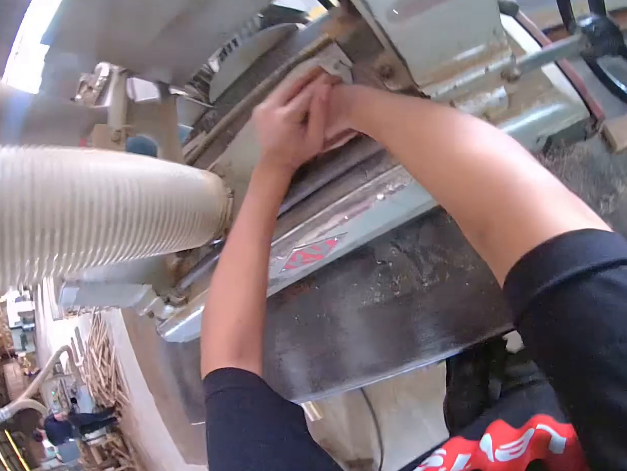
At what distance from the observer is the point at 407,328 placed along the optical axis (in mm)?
525

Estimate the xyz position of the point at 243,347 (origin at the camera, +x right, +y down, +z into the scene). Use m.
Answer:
(-0.073, 0.108, 0.295)

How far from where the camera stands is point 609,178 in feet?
1.104

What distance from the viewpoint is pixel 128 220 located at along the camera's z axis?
37.4 centimetres

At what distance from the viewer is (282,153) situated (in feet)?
1.184

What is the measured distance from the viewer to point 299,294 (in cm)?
65.0

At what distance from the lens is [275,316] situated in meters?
0.688

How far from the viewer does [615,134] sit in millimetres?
311

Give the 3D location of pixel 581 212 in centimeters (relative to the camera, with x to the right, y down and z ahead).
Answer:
(13.7, -1.7, 12.0)

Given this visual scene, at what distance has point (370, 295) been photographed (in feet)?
1.852

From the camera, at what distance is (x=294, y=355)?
25.68 inches
